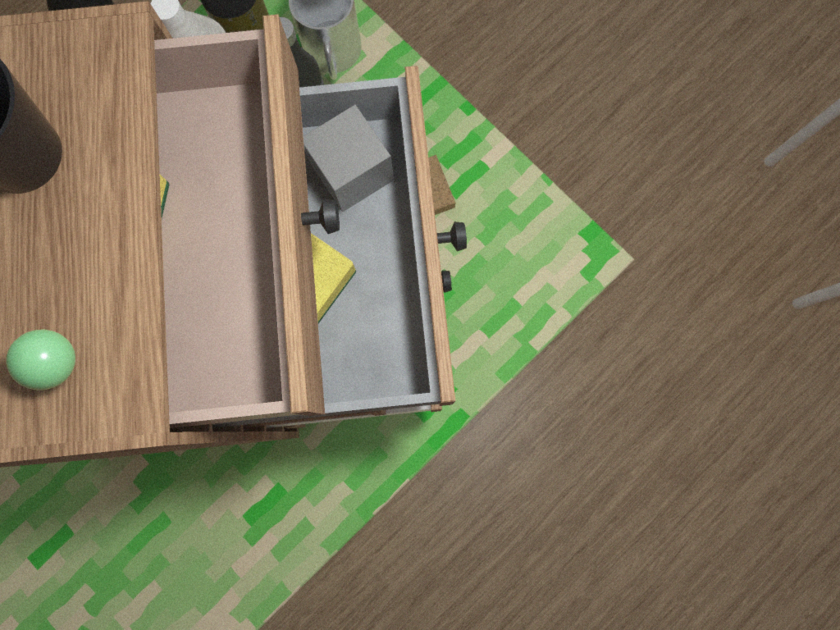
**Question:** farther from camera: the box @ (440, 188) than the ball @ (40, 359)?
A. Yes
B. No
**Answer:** A. Yes

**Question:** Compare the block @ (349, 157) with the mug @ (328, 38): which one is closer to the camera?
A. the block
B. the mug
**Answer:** A. the block

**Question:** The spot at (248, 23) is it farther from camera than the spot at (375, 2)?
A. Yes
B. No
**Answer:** B. No

